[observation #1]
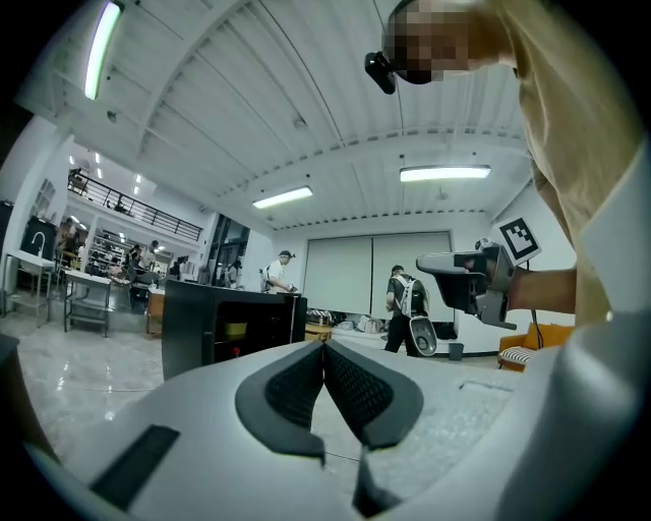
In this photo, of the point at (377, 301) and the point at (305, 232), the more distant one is the point at (305, 232).
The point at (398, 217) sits 345 cm from the camera.
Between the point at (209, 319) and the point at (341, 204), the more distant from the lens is the point at (341, 204).
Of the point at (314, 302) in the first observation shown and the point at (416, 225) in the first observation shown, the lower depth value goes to the point at (416, 225) in the first observation shown.
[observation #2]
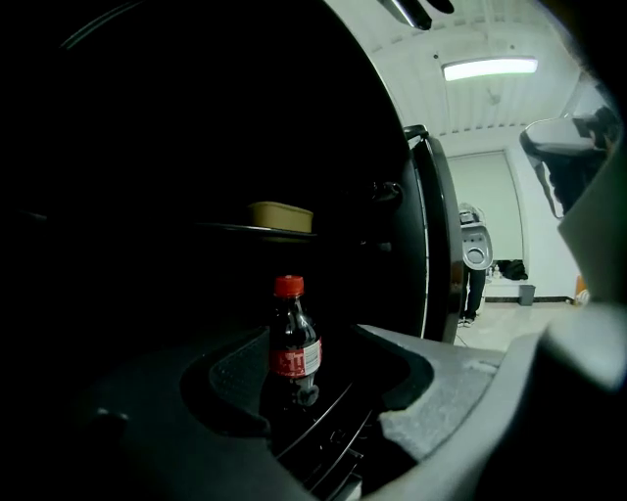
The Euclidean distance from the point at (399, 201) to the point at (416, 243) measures 7 cm.
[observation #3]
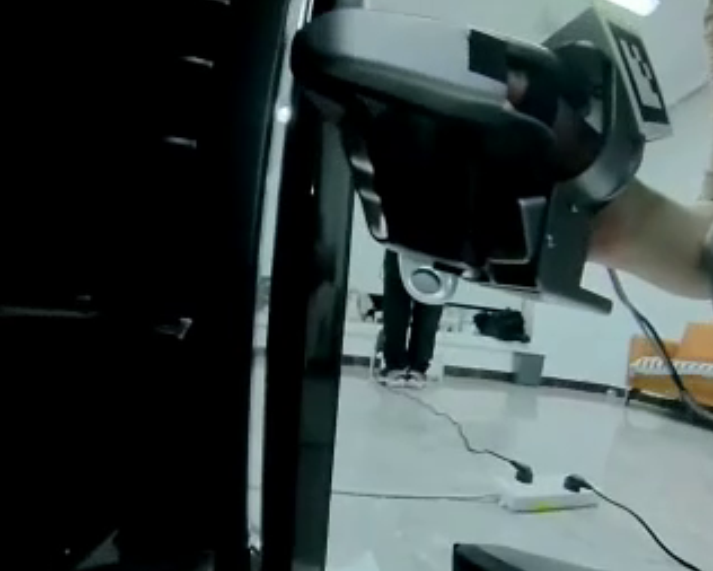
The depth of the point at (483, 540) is 40 cm.
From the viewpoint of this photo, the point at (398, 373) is 216 cm away.
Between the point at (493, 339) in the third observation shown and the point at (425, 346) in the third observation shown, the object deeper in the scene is the point at (493, 339) in the third observation shown.
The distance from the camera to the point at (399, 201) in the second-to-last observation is 21 cm.
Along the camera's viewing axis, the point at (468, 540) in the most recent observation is 40 cm out.
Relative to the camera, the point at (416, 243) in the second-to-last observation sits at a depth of 20 cm.
